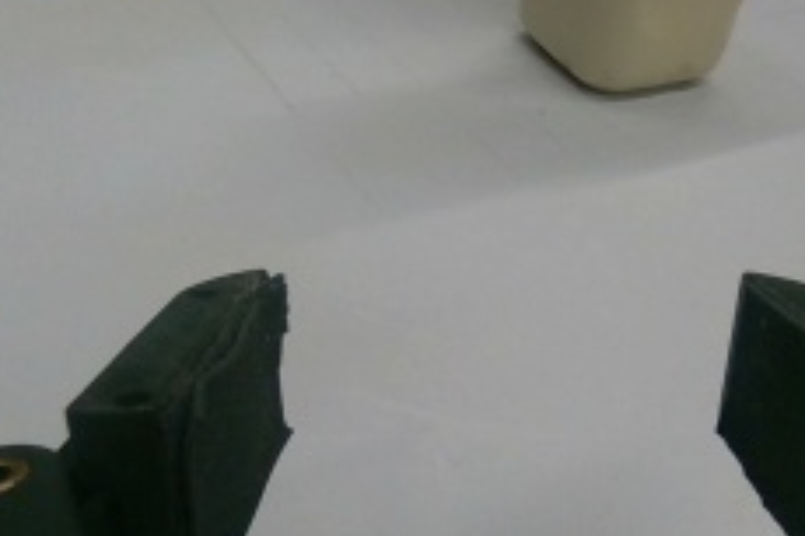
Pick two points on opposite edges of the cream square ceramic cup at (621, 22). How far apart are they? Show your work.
True size ≈ 9.4 cm
Edge pixels: (523, 22), (733, 22)
Size in pixels = 733 - 523 = 210 px
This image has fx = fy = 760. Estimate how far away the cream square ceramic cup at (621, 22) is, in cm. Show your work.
Depth = focal length · true size / size in pixels = 760 · 9.4 / 210 = 34.0 cm
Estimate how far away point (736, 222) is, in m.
0.293
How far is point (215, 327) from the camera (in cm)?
9.3
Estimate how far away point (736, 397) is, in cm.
10.7
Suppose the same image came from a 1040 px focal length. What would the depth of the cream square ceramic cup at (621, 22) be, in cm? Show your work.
Depth = focal length · true size / size in pixels = 1040 · 9.4 / 210 = 46.6 cm
